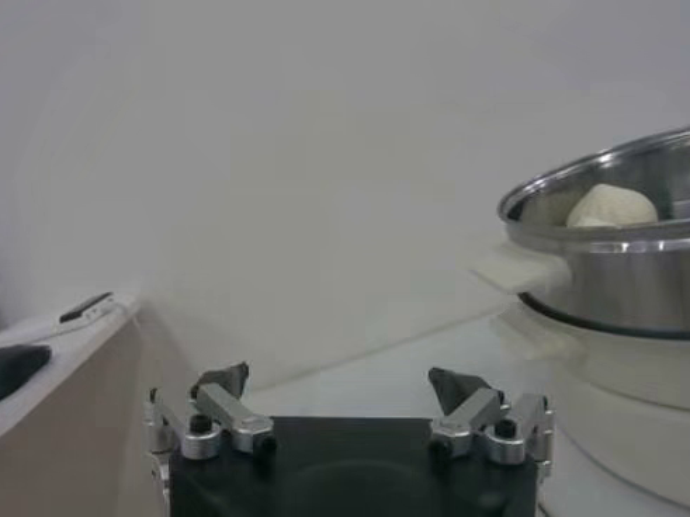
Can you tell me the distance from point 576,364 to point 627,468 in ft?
0.29

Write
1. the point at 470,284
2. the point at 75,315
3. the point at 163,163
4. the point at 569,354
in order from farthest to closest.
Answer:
the point at 470,284 > the point at 163,163 > the point at 75,315 > the point at 569,354

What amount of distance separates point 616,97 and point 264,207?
50.9 centimetres

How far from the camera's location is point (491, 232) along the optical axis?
0.69 meters

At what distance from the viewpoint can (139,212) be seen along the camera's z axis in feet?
2.14

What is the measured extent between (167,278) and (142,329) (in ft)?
0.30

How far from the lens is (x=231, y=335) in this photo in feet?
2.30

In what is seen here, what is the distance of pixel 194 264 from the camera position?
67.4cm

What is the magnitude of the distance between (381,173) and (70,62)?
450mm

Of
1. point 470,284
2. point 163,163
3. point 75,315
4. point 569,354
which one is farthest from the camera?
point 470,284

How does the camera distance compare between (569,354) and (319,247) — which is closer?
(569,354)

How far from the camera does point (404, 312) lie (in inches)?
27.85

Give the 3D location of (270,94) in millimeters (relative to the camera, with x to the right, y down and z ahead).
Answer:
(-103, -224, 629)

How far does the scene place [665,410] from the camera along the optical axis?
31.8 cm

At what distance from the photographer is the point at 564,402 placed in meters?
0.41

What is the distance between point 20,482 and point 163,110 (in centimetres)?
66.7

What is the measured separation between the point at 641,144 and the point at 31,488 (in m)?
1.00

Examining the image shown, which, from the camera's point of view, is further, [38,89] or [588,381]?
[38,89]

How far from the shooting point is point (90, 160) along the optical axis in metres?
0.63

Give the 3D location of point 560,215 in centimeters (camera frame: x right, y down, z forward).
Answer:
(21.4, -4.3, 47.0)

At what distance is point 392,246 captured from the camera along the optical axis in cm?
68.4

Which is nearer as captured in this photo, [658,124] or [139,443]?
[658,124]

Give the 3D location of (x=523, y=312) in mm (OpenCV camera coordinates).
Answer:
(152, 46, 402)
